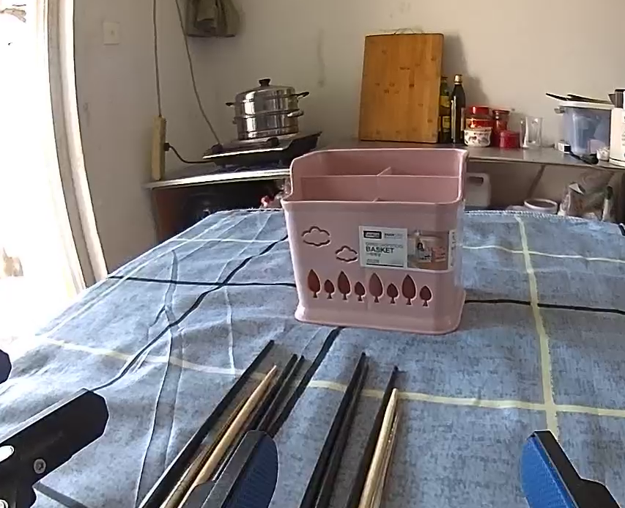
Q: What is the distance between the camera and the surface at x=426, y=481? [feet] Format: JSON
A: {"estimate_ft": 0.7}
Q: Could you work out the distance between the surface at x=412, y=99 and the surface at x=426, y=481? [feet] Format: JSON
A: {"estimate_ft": 5.3}
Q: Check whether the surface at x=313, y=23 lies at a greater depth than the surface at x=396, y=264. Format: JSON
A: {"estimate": true}
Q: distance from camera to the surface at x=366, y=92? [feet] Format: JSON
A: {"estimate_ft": 5.6}
